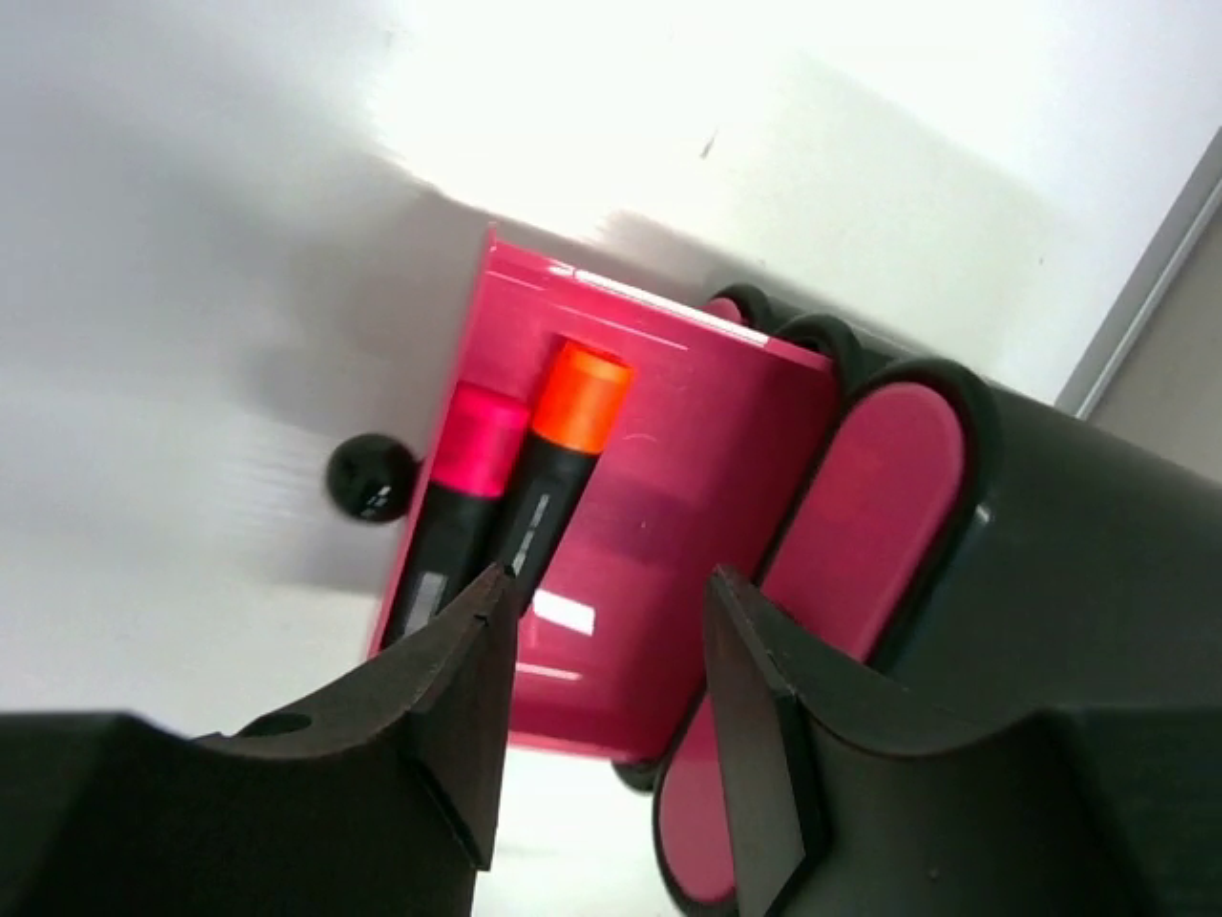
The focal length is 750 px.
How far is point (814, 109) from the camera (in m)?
0.324
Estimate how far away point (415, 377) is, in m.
0.311
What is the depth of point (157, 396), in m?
0.281
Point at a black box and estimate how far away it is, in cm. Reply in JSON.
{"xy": [1070, 575], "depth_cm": 20.9}
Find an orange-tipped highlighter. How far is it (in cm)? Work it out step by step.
Location: (556, 480)
Edges: (518, 462), (583, 488)
Span in the image = sqrt((583 - 518)**2 + (488 - 462)**2) = 70 px
Physical span ~ 2.5 cm
Depth = focal length * physical span / span in the image = 750 * 2.5 / 70 = 26.8 cm
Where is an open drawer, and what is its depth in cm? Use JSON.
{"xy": [707, 440], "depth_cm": 27.8}
